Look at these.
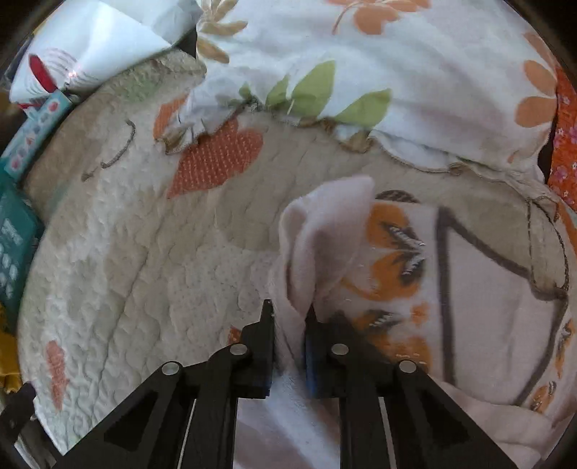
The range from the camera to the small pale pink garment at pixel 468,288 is 4 in.
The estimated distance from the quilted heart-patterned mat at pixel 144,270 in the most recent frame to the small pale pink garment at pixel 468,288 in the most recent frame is 9 in.
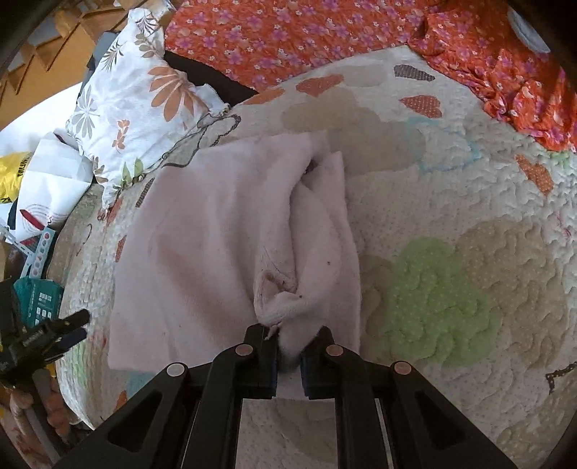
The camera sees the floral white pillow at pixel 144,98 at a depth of 13 in.
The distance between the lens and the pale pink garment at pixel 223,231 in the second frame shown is 6 in.
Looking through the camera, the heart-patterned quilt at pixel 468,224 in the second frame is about 5 in away.
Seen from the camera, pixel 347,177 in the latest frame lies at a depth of 8 in.
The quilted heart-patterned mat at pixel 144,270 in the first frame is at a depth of 6 in.
